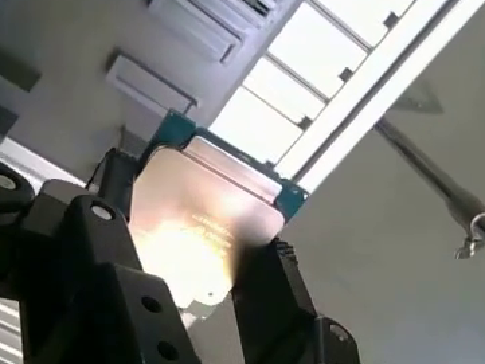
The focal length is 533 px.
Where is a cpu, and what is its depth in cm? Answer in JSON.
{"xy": [199, 218], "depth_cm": 14.3}
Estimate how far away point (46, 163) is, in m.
0.372
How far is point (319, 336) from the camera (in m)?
0.114
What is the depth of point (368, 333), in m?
1.582
